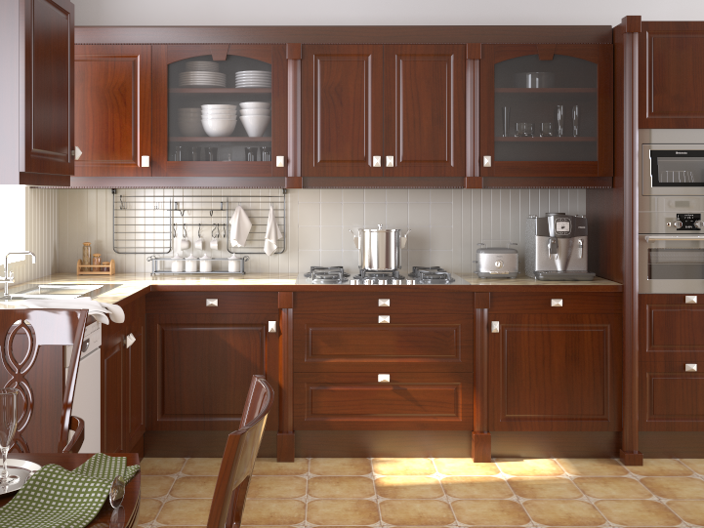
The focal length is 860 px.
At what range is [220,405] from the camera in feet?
13.2

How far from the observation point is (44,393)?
2.75 m

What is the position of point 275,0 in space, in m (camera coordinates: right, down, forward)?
(-0.40, -1.39, 4.46)

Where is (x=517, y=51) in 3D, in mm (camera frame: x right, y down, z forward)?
(788, -1010, 4061)

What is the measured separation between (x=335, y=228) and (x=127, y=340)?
140cm

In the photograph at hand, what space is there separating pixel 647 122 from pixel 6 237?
119 inches

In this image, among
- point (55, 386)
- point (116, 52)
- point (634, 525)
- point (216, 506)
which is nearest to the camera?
point (216, 506)

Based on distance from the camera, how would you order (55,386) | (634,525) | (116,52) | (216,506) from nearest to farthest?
1. (216,506)
2. (55,386)
3. (634,525)
4. (116,52)

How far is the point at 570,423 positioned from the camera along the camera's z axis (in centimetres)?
409

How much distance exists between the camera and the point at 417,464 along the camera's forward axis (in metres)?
4.02

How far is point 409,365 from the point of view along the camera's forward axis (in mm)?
4047

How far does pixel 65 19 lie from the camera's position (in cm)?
311

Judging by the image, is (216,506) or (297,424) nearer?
(216,506)

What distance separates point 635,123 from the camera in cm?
392

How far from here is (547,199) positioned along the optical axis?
4584 millimetres

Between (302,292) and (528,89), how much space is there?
1.44 m

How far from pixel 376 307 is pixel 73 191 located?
176 centimetres

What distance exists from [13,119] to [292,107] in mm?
1580

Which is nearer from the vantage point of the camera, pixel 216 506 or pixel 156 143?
pixel 216 506

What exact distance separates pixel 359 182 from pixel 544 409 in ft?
4.44

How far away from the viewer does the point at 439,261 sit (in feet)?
15.1

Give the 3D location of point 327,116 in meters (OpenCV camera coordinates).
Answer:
(-0.12, -0.70, 4.06)

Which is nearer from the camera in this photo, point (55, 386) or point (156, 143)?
point (55, 386)
